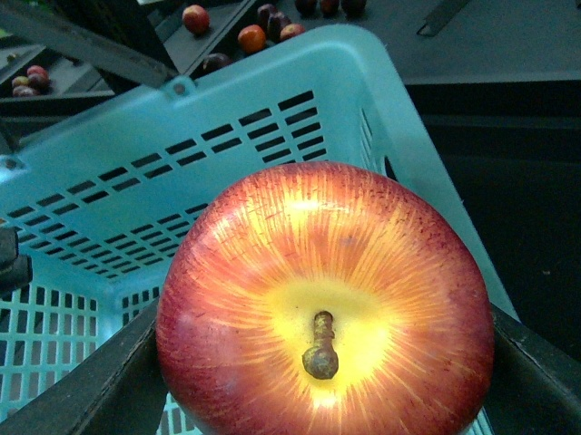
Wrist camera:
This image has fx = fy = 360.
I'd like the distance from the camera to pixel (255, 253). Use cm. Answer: 6.8 cm or so.
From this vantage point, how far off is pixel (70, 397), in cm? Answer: Maybe 6.1 cm.
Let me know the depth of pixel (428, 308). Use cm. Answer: The depth is 6.7 cm.
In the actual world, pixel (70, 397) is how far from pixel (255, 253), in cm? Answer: 4.0 cm
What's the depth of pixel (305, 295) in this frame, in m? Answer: Looks like 0.068 m.
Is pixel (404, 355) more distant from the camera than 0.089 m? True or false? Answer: False.
